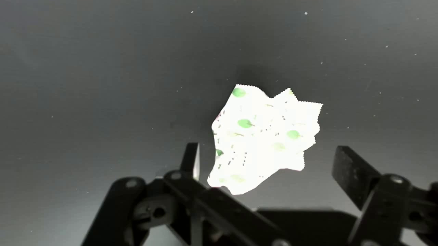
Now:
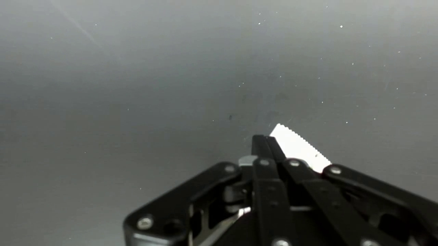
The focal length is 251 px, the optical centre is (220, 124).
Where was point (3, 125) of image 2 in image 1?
out of view
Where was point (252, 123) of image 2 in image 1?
[198, 131]
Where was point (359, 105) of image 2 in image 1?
[327, 111]
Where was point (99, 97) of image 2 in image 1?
[14, 104]
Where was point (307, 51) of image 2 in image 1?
[258, 47]
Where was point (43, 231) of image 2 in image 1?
[3, 224]
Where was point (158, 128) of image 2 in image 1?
[90, 136]
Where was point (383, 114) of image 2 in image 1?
[357, 121]
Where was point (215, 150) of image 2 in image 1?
[159, 158]
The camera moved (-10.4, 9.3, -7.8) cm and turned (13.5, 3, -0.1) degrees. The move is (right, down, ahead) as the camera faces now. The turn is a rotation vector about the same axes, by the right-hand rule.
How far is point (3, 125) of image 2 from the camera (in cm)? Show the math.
Match in image 1: out of view, so can't triangulate
Depth ≈ 41.1 cm
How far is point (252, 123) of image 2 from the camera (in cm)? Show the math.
Match in image 1: (198, 131)
Lens distortion: small
With the camera's turn undone = (198, 131) rotated by (-13.5, -3, 0.1) degrees = (184, 192)
Shift in y = 192 − 123 = 69 px
Pixels from centre = 192 − 124 = 68 px
Depth = (focal length × move down − pixels from centre × move ahead) / shift = (251 × 9.3 − 68 × (-7.8)) / 69 = (2334.3 − (-530.4)) / 69 = 2864.7 / 69 = 41.5 cm
